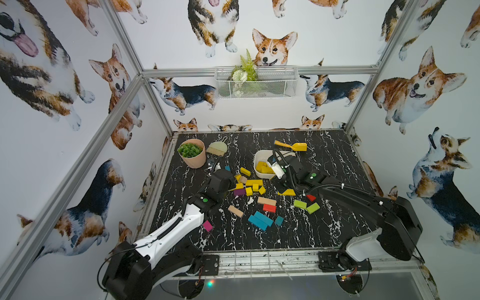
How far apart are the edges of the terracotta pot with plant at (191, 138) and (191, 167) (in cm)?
16.1
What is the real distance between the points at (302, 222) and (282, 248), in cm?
14.6
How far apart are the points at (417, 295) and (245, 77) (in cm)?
109.2
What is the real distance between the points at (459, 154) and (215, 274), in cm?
96.0
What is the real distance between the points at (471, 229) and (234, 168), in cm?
92.5
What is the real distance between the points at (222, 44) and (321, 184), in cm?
74.5
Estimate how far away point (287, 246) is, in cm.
80.1
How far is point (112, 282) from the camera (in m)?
0.417
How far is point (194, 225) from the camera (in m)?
0.542
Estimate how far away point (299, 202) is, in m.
0.928
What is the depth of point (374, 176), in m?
1.040
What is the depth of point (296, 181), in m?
0.626
